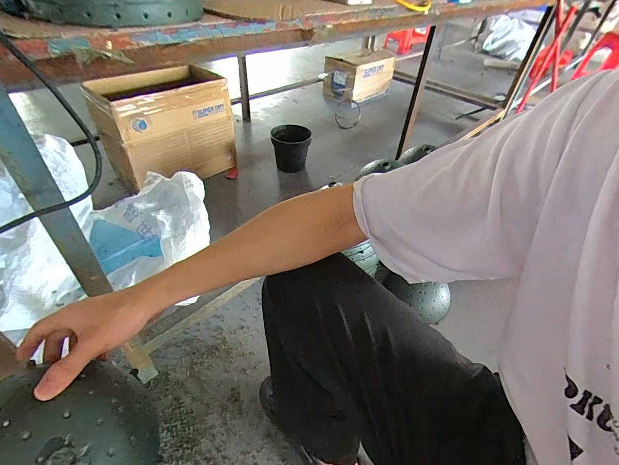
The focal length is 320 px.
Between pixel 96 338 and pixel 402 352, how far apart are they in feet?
1.19

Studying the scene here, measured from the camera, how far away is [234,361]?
829mm

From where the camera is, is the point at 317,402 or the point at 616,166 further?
the point at 317,402

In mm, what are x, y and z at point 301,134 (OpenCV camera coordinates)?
(-42, -513, 1648)

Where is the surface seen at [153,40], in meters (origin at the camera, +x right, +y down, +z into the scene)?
(-0.199, -0.245, 0.403)

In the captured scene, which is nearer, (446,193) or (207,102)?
(446,193)

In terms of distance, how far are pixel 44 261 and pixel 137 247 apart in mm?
205

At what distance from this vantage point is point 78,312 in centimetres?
35.3

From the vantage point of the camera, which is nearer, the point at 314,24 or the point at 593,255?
the point at 593,255

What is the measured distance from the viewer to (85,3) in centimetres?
35.3

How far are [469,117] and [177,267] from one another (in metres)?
2.41

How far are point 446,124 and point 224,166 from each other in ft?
5.60

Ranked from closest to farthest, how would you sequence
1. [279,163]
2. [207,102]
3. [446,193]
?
[446,193], [207,102], [279,163]

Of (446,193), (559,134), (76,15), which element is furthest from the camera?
(76,15)

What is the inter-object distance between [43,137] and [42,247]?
1.210 feet

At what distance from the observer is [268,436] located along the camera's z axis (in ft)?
2.31

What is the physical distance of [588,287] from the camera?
22.4cm

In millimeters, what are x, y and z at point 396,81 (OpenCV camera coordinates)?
(664, -1148, 2401)

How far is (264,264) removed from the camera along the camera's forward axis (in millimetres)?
359

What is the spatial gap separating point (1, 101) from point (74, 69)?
0.09 m

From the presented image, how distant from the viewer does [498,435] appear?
14.44 inches

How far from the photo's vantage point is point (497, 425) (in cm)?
37.2

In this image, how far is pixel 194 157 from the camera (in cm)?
146.3
